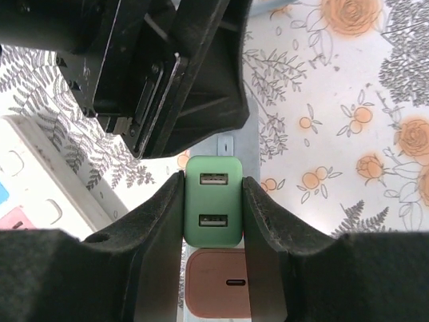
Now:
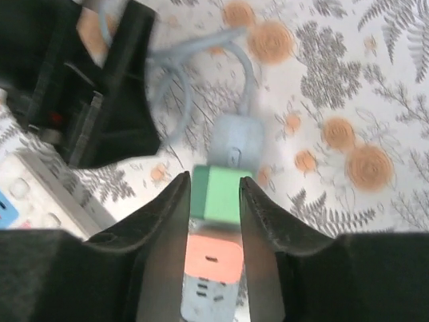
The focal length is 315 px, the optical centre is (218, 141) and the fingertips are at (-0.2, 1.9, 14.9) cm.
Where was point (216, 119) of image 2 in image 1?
[267, 100]
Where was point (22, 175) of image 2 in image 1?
[15, 147]
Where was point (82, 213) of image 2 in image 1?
[88, 199]
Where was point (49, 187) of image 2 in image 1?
[49, 165]
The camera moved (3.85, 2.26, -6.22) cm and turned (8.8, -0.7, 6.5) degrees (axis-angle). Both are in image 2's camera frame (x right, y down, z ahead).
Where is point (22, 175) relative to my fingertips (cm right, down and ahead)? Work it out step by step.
Same point in image 1: (15, 147)
Lens distortion: small
Corrected for the turn = (15, 147) rotated by (-8.8, 0.7, -6.5) degrees = (21, 219)
Disparity in y = 219 - 175 = 44 px
Pixels from centre = 219 - 141 = 78 px
Depth = (focal length · move down - pixels from centre · move ahead) / disparity = (315 · 2.26 - 78 · (-6.22)) / 44 = (711.9 - (-485.16)) / 44 = 1197.06 / 44 = 27.2 cm
Right of the camera = (x - centre x) · depth / focal length = (22 - 218) · 27.2 / 315 = -16.9 cm
Down from the camera = (y - centre y) · depth / focal length = (175 - 141) · 27.2 / 315 = 2.9 cm
From the fingertips = (right, down, depth) - fingertips = (-16.9, 2.9, 27.2) - (-0.2, 1.9, 14.9) = (-16.7, 1.0, 12.3) cm
Would the fingertips close on that exact spot? no
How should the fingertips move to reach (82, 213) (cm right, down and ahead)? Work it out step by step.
Same point in image 1: (88, 199)
Lens distortion: small
Corrected for the turn = (88, 199) rotated by (-8.8, 0.7, -6.5) degrees = (97, 265)
Disparity in y = 265 - 213 = 52 px
Pixels from centre = 265 - 141 = 124 px
Depth = (focal length · move down - pixels from centre · move ahead) / disparity = (315 · 2.26 - 124 · (-6.22)) / 52 = (711.9 - (-771.28)) / 52 = 1483.18 / 52 = 28.5 cm
Right of the camera = (x - centre x) · depth / focal length = (82 - 218) · 28.5 / 315 = -12.3 cm
Down from the camera = (y - centre y) · depth / focal length = (213 - 141) · 28.5 / 315 = 6.5 cm
From the fingertips = (right, down, depth) - fingertips = (-12.3, 6.5, 28.5) - (-0.2, 1.9, 14.9) = (-12.1, 4.6, 13.6) cm
Would the fingertips close on that exact spot? no
